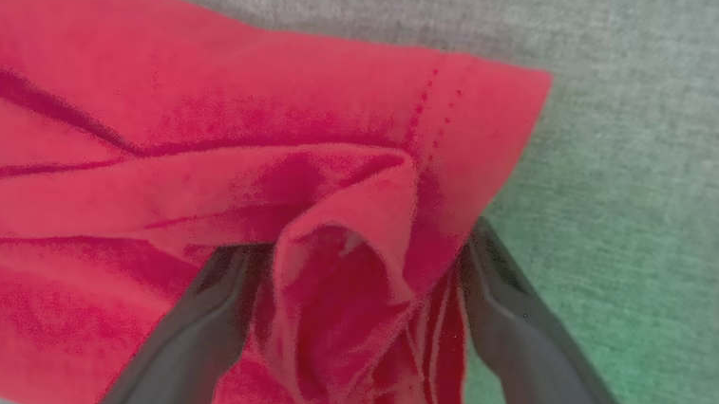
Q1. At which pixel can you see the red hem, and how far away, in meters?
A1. column 465, row 110, 0.082 m

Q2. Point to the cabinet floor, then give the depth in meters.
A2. Not found.

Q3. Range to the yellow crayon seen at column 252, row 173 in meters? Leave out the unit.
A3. No yellow crayon in view.

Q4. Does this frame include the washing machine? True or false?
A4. False.

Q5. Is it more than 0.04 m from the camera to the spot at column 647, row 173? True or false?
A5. True.

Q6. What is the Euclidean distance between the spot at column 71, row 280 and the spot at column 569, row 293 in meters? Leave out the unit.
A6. 0.113

